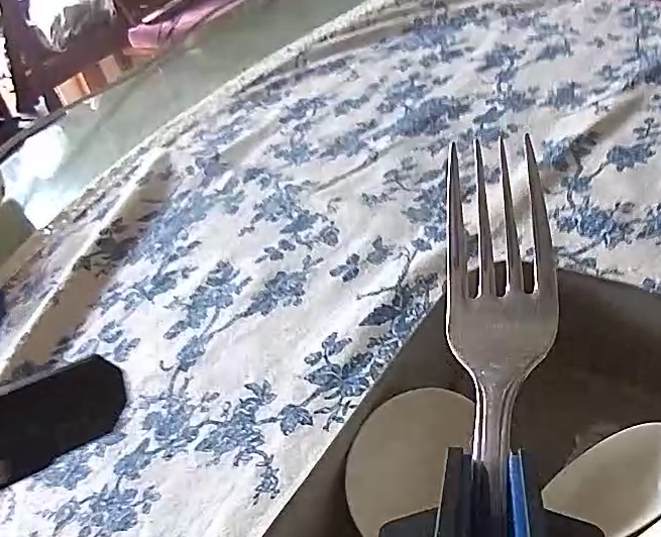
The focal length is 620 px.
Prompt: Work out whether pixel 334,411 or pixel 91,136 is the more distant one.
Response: I'd go with pixel 91,136.

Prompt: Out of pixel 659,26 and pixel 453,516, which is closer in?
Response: It looks like pixel 453,516 is nearer.

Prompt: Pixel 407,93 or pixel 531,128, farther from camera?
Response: I think pixel 407,93.

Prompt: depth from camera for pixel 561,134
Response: The depth is 366 mm.

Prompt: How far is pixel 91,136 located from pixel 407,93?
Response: I get 376 mm.

